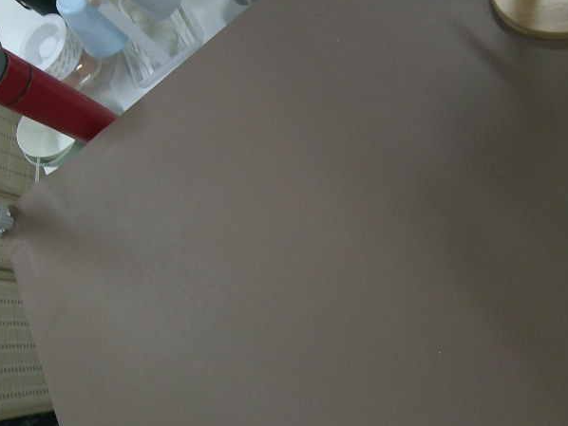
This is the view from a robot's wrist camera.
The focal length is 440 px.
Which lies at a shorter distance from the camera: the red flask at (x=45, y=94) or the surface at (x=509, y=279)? surface at (x=509, y=279)
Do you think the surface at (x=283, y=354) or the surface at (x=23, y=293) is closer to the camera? surface at (x=283, y=354)
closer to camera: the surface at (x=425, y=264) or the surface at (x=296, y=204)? surface at (x=425, y=264)
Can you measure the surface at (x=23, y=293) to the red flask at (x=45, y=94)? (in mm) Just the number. 256
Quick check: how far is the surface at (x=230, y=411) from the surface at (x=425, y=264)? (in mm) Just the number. 234
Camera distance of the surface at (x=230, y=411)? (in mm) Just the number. 431
